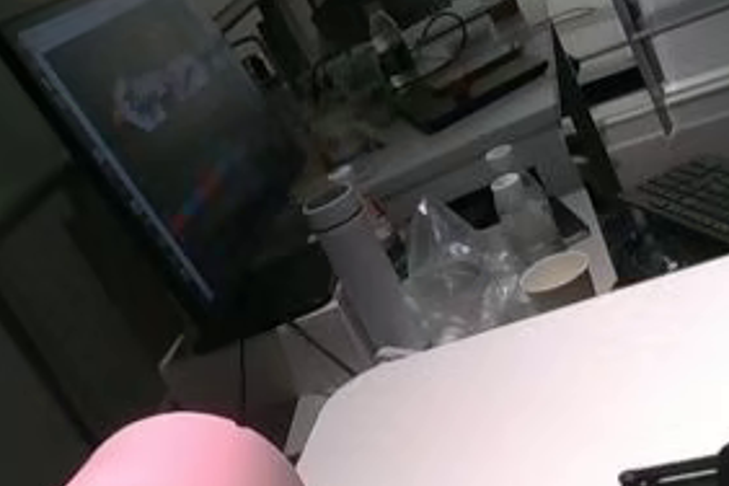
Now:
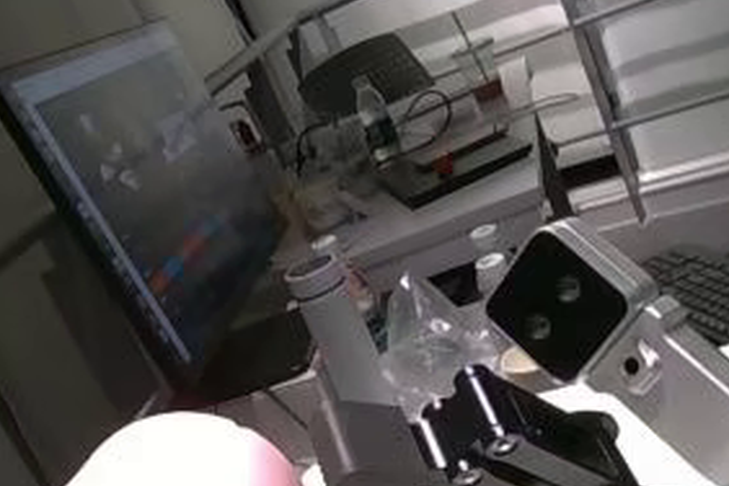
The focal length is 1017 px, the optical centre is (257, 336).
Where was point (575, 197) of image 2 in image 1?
[598, 113]
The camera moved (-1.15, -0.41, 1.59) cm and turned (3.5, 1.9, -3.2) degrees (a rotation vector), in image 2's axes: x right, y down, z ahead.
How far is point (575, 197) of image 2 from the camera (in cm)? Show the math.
Match in image 1: (598, 113)
Lens distortion: small
With the camera's turn undone = (598, 113) rotated by (-3.5, -1.9, 3.2) degrees = (567, 197)
Parallax in x = 567 - 575 = -8 px, too small to triangulate
Depth by eye: about 319.5 cm
